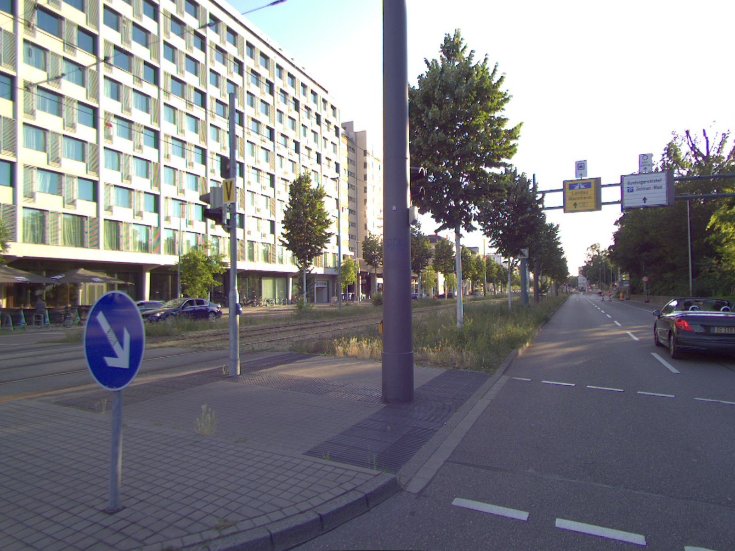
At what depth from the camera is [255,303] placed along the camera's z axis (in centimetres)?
5213

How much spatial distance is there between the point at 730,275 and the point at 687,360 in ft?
82.8

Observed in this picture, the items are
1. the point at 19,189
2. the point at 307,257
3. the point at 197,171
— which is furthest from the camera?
the point at 197,171

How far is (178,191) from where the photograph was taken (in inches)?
1722

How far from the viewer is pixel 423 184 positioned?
432 inches

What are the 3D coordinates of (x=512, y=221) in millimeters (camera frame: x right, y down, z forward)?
(6542, -2340, 20185)

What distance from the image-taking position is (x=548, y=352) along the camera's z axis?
424 inches

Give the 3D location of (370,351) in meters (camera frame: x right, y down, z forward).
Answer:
(0.06, 1.62, 10.05)

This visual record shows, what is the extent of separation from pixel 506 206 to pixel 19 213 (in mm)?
31901

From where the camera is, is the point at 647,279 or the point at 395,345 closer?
the point at 395,345

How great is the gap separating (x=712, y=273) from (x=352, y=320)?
26.2 metres

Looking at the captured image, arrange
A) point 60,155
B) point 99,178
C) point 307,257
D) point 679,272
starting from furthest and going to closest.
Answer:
1. point 679,272
2. point 99,178
3. point 60,155
4. point 307,257

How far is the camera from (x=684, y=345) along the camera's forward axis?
31.1ft

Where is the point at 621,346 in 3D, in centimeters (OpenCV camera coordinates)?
(674, 181, 1180)

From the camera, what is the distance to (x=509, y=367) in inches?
347

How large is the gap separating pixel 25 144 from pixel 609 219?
72641mm

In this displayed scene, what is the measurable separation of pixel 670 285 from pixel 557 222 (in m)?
15.4

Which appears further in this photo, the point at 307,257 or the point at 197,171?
the point at 197,171

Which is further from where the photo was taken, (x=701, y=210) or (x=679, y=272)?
(x=679, y=272)

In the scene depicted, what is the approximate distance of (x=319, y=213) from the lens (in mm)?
24897

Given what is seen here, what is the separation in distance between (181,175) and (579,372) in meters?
43.6

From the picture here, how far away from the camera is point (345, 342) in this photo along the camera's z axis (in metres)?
10.7

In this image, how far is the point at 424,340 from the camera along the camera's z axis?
11.6 m
